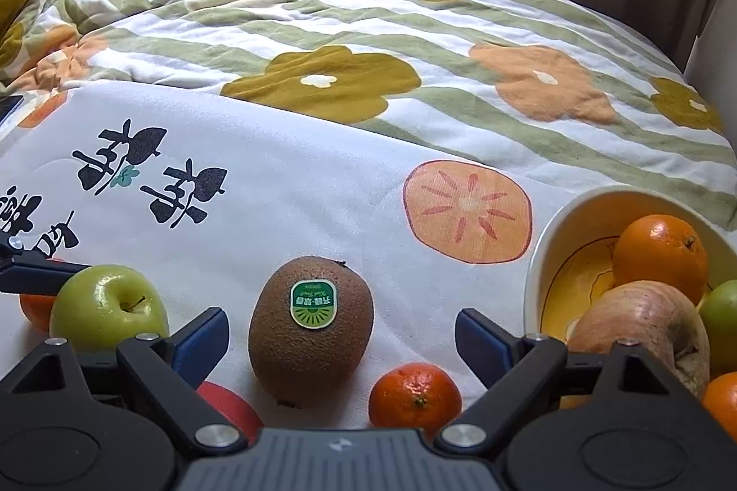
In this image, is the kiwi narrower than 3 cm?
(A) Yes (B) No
B
